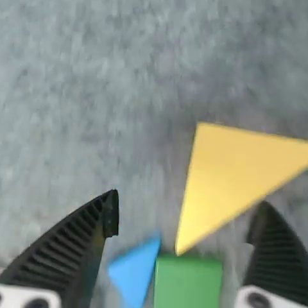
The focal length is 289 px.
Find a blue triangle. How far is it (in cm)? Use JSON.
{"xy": [136, 272], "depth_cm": 16.1}
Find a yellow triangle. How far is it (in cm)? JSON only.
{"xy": [235, 176], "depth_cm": 16.1}
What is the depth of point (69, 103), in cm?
16.5
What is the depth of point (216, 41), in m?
0.16
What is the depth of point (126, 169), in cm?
16.5
